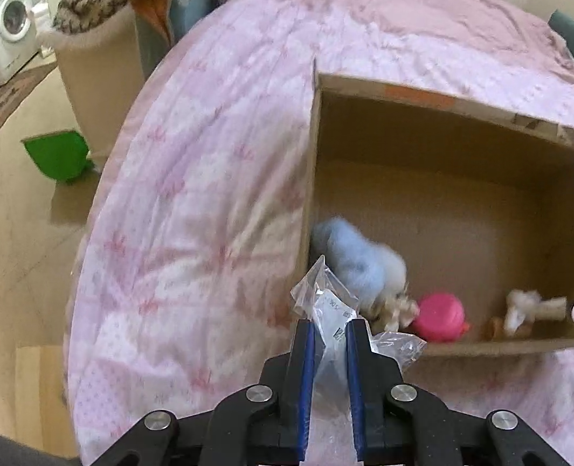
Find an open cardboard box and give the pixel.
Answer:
[451,112]

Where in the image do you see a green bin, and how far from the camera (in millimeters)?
(59, 155), 889 millimeters

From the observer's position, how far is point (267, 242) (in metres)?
0.32

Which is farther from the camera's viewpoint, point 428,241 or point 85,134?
point 85,134

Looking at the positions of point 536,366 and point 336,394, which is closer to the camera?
point 336,394

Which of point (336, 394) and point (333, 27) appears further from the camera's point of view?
point (333, 27)

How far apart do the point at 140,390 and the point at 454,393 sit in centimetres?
26.6

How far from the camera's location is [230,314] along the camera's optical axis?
26.7 cm

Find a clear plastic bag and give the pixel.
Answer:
(325,300)

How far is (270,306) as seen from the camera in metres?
0.28

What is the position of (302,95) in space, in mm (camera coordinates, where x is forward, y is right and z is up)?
(464, 18, 204)

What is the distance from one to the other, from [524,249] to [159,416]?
0.37 metres

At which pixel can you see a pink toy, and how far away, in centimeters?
(441, 314), 24.9 centimeters

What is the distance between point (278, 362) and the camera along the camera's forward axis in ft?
0.32

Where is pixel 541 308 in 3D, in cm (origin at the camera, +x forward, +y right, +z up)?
(24.5, 24.4, -7.3)

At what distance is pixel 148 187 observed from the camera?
33.1 cm

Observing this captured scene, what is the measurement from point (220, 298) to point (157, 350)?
7.3cm

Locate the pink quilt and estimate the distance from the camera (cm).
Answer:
[204, 176], 35.5 cm

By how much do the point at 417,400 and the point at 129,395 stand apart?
0.799ft

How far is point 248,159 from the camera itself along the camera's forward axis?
1.238ft

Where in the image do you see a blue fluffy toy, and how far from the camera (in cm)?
(352,255), 22.9 cm

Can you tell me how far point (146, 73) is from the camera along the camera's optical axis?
0.49 meters

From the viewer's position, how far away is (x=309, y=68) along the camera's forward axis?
0.52 meters
